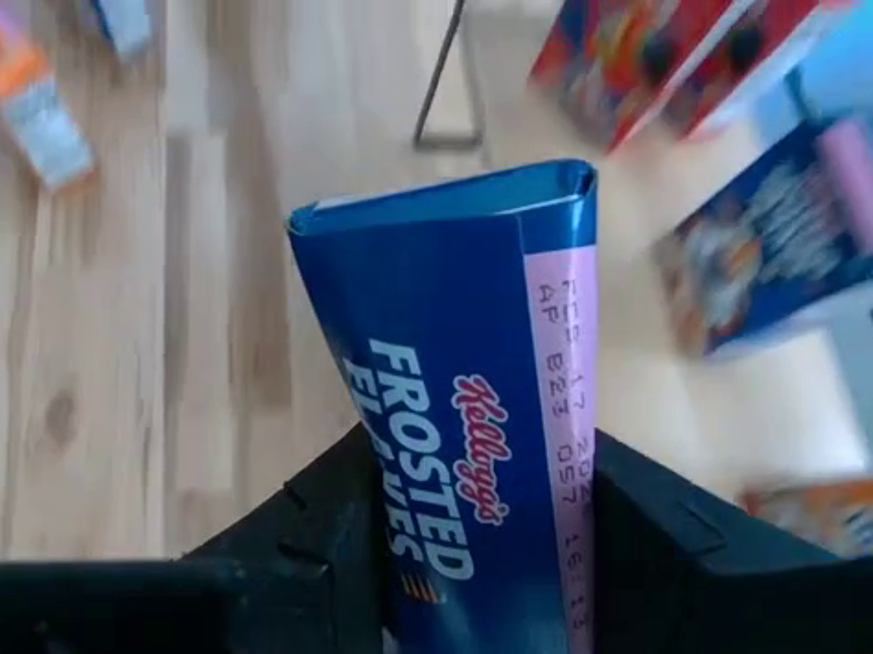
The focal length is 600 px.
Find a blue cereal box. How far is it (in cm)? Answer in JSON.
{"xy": [816, 240], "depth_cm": 24.5}
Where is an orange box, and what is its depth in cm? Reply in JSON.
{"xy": [0, 61], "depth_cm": 33.4}
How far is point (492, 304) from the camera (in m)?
0.07
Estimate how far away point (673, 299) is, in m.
0.34
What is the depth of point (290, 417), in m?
0.42
